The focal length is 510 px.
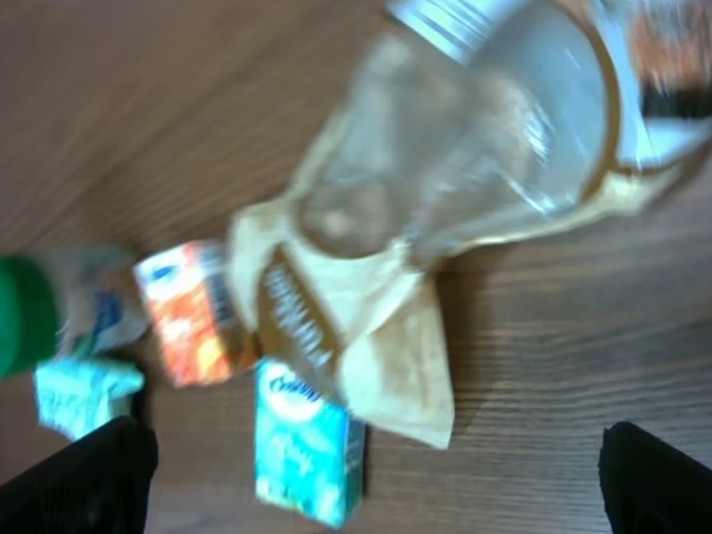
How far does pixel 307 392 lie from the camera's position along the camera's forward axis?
24.5cm

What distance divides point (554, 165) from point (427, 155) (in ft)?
0.153

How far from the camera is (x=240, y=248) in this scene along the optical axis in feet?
0.845

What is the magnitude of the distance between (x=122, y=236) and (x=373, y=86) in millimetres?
222

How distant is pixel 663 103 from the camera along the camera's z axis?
13.7cm

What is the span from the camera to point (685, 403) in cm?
18.0

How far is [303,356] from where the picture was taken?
0.209m

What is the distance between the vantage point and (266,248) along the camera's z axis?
234 millimetres

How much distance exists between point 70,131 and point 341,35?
237mm

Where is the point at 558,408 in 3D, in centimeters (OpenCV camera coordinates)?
(8.3, 5.8, 20.6)

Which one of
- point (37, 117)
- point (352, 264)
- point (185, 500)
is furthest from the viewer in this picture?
point (37, 117)

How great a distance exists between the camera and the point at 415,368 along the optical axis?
183mm

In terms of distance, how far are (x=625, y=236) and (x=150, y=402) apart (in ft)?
1.025

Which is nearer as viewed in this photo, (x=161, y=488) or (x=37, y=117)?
(x=161, y=488)

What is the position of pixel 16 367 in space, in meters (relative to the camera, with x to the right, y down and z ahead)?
(-0.178, 0.053, 0.279)

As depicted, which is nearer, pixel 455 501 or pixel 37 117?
pixel 455 501

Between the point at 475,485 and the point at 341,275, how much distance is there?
0.118 metres

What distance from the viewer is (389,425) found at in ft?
0.637

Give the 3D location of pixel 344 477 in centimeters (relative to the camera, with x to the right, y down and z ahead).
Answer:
(-0.5, 10.0, 24.4)

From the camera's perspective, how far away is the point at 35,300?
276 millimetres

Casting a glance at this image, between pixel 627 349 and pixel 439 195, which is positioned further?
pixel 627 349

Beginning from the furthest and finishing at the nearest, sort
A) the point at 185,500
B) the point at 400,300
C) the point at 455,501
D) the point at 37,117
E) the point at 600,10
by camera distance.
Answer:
the point at 37,117
the point at 185,500
the point at 455,501
the point at 400,300
the point at 600,10

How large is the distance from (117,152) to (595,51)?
304 millimetres
